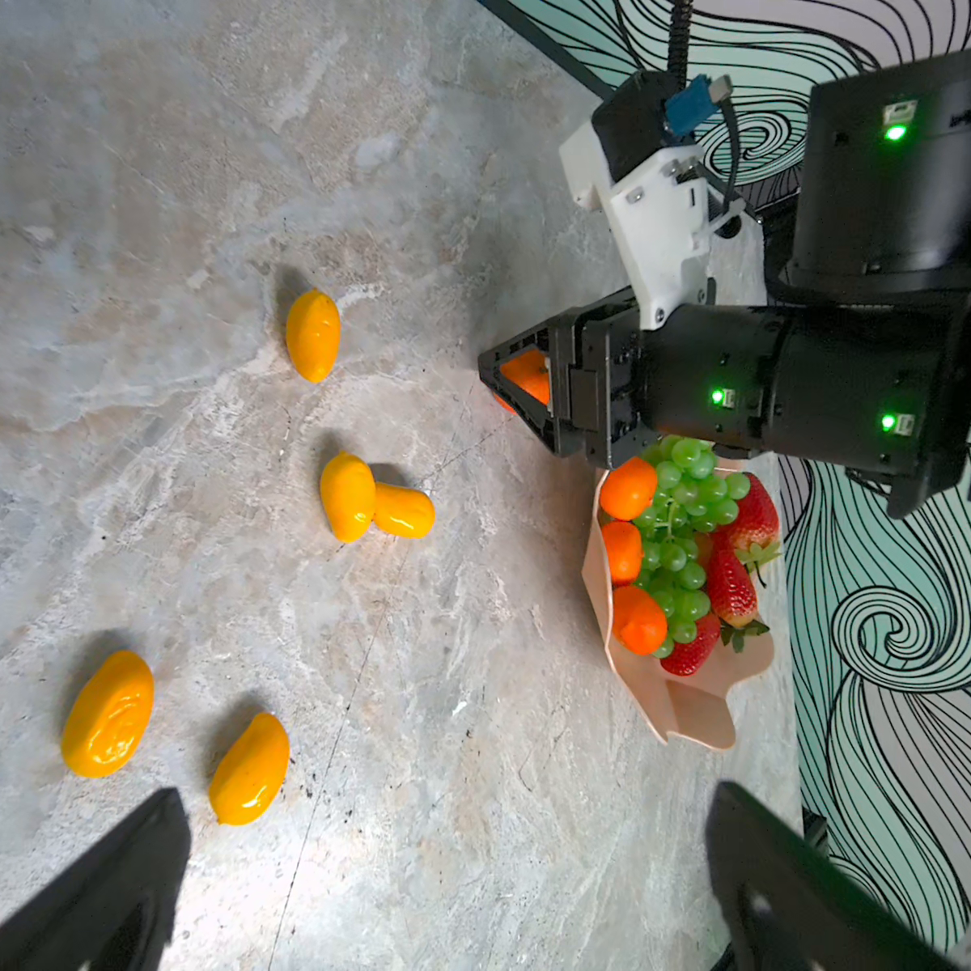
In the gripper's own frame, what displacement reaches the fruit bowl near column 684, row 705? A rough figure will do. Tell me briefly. Go 17 cm right, 21 cm down and 22 cm forward.
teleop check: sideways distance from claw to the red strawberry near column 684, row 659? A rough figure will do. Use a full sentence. In the left-right direction, the red strawberry near column 684, row 659 is displaced from the claw by 17 cm right.
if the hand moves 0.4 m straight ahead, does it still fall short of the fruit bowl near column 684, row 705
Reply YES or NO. NO.
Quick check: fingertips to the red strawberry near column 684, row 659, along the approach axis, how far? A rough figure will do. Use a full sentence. The axial distance from the jaws to the red strawberry near column 684, row 659 is 24 cm.
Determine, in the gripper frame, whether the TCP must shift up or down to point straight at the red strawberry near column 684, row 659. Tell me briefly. Move the gripper down.
